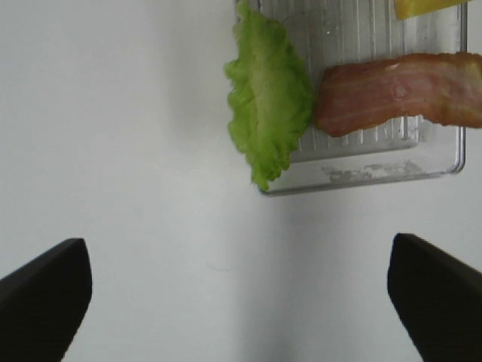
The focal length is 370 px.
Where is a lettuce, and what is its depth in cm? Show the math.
Location: (269, 98)
Edges: (264, 16), (275, 179)
Span in pixels = sqrt((275 - 264)^2 + (179 - 16)^2) = 163 px
True span ≈ 10.9 cm
Depth = focal length * true span / span in pixels = 370 * 10.9 / 163 = 24.7 cm
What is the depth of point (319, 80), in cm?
26.2
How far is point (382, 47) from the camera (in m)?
0.258
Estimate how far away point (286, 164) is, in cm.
25.3
